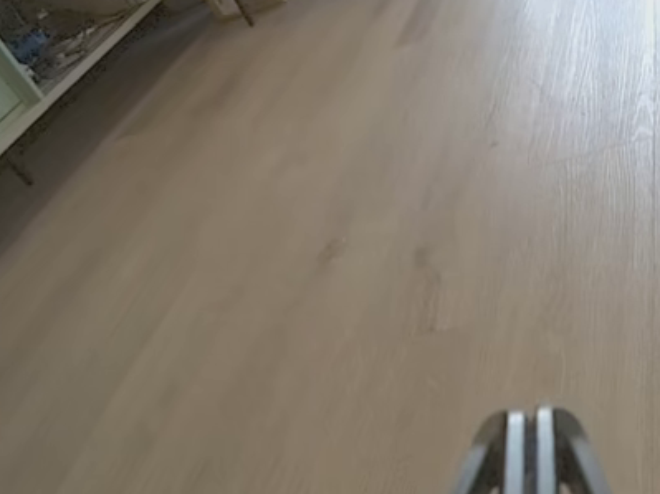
Hey, which is nearer the camera, the surface at (90, 106) or the surface at (177, 484)? Reply in plain English.
That's the surface at (177, 484).

Hey, which is nearer the camera, the surface at (488, 185) or the surface at (68, 47)? Reply in plain English.
That's the surface at (488, 185).

Hey, which is nearer the camera, the surface at (406, 96) or the surface at (320, 83)? Reply in plain English.
That's the surface at (406, 96).

What depth would a depth sensor at the camera report for the surface at (286, 80)? [m] Reply in plain English.
Roughly 1.84 m from the viewpoint.

How far from the surface at (286, 80) is the surface at (90, 106)? [m] Reply in plain English.
Somewhere around 0.82 m.

